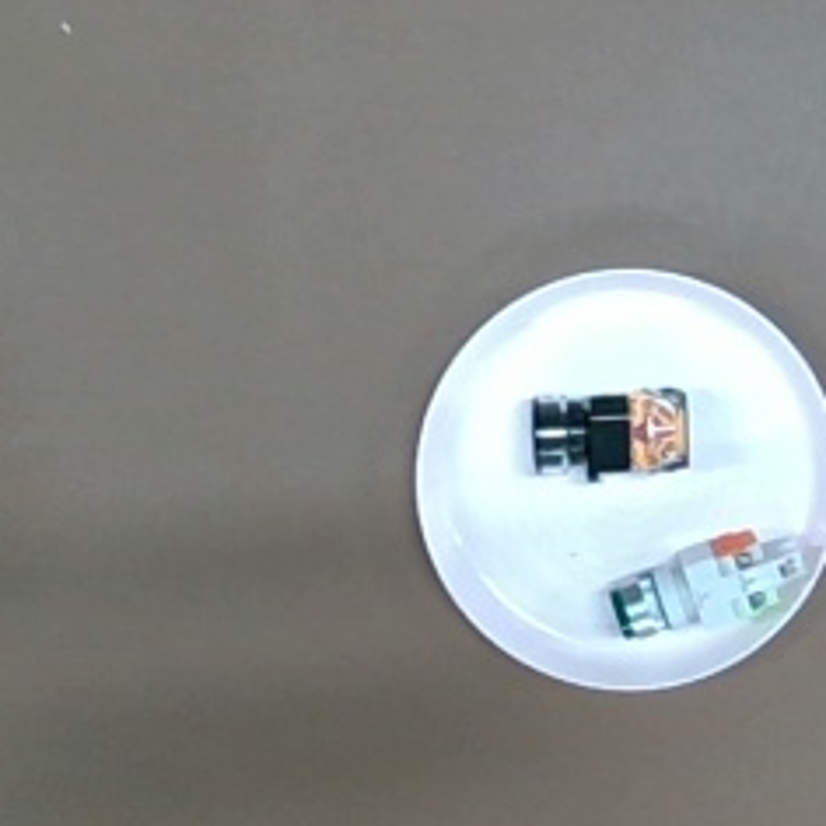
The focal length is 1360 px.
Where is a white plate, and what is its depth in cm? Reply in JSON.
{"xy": [530, 547], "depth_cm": 60.7}
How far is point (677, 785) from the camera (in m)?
0.619
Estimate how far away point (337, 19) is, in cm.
59.1
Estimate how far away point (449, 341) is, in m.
0.604
